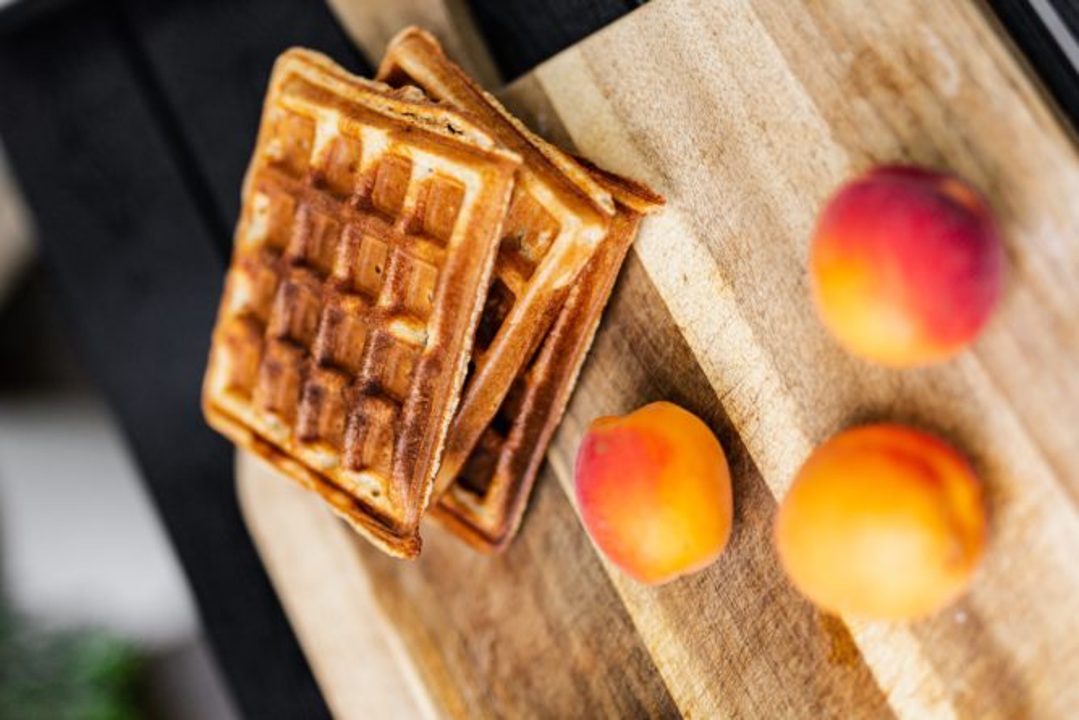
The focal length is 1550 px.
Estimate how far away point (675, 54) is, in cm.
39.5
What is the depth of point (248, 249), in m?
0.44
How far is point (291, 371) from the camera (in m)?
0.43
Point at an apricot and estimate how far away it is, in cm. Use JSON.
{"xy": [882, 525], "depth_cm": 33.6}
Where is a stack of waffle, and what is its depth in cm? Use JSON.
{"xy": [408, 296], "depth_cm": 40.0}
